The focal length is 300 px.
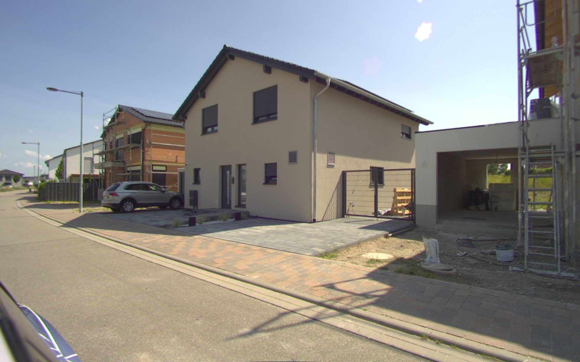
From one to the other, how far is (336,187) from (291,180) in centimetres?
192

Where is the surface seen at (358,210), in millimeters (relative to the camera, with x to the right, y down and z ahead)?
(3228, 1310, 13304)

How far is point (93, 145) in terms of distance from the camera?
39.4 meters

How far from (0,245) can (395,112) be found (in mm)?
16459

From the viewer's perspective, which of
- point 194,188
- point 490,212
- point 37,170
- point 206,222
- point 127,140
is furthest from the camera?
point 37,170

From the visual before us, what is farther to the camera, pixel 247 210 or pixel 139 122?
pixel 139 122

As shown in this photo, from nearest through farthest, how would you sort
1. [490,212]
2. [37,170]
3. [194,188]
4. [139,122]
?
[490,212] → [194,188] → [139,122] → [37,170]

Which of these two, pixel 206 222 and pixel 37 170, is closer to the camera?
pixel 206 222

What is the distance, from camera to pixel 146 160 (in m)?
21.6

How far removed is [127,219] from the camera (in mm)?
12562

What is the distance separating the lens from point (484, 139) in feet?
29.9

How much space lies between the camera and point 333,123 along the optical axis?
12.0 m

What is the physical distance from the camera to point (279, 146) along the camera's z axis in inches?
474

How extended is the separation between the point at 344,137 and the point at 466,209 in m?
6.82

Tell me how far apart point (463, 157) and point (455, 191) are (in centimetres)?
246

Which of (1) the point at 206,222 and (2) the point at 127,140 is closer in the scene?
(1) the point at 206,222

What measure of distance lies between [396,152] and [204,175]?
406 inches

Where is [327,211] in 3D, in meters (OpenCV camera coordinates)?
(1.62, 1.17, 11.64)

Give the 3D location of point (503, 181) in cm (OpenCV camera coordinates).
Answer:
(1036, 9, 1431)

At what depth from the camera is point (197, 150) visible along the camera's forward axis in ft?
54.4

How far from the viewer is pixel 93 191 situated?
103 feet

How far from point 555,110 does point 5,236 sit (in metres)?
17.2

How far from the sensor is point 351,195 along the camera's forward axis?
1286 cm
